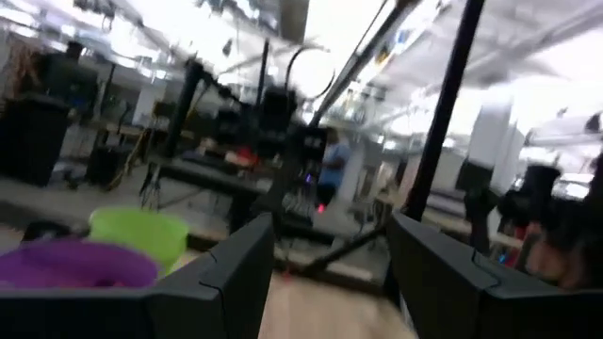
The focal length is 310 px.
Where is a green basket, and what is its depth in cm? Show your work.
Position in the image: (149, 232)
Edges: (98, 210), (183, 253)
Span in pixels = sqrt((183 - 98)^2 + (253 - 210)^2) = 95 px
Real span ≈ 15.6 cm
Distance from the camera = focal length * real span / span in pixels = 310 * 15.6 / 95 = 50.9 cm
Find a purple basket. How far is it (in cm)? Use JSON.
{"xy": [70, 263], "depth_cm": 36.0}
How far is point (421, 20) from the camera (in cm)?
347.3
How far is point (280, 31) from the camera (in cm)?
424.6
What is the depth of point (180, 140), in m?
1.17
